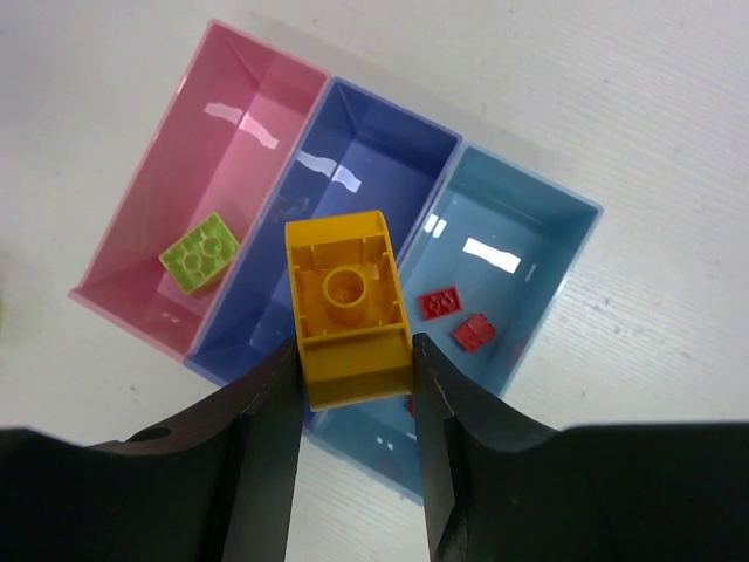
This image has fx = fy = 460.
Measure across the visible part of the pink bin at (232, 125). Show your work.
Actual size ≈ 16.4 cm
Opposite edges: (126, 329), (272, 47)
Apparent size = √((272 − 126)² + (329 − 47)²) = 318 px
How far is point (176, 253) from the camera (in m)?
0.289
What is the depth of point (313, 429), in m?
0.230
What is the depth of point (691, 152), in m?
0.281
